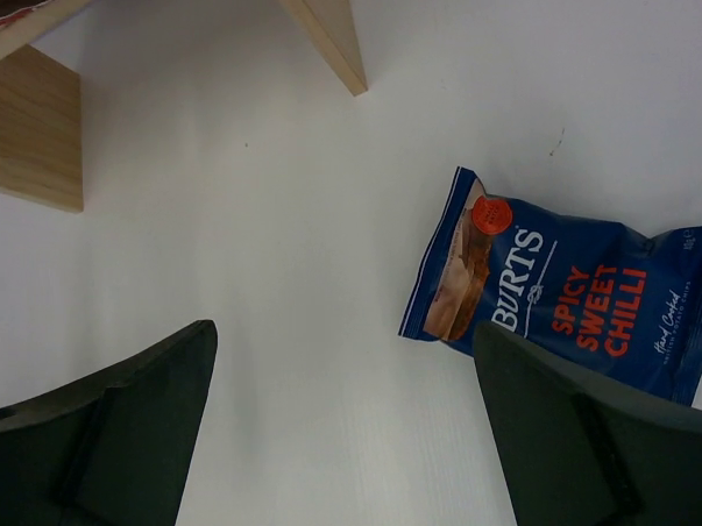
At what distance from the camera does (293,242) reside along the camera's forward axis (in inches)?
17.07

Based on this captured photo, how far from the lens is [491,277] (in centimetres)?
33.2

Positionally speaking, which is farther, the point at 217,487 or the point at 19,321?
the point at 19,321

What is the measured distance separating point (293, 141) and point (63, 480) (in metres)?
0.414

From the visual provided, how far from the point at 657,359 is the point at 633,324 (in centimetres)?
2.6

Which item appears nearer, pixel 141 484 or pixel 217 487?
pixel 141 484

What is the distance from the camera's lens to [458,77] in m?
0.398

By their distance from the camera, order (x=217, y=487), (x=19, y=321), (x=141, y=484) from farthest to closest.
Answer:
(x=19, y=321)
(x=217, y=487)
(x=141, y=484)

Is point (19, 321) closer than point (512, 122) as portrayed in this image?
No

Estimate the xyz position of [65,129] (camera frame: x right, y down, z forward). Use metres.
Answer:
(-0.358, -0.167, 0.568)

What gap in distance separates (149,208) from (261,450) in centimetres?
29.6

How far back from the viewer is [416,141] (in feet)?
1.321

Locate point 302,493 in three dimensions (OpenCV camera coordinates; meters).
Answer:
(-0.042, 0.199, 0.387)

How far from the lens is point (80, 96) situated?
0.602 m

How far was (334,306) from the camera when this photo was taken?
0.405 m

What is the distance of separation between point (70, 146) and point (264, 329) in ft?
1.213

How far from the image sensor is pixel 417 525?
346 mm

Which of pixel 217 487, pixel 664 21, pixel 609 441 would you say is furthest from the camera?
pixel 217 487

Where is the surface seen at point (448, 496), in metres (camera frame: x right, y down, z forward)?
(0.074, 0.178, 0.341)

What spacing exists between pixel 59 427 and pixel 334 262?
345 millimetres

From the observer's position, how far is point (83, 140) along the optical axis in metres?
0.585

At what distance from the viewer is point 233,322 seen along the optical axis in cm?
44.5

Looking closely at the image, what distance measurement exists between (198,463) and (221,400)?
0.214 ft
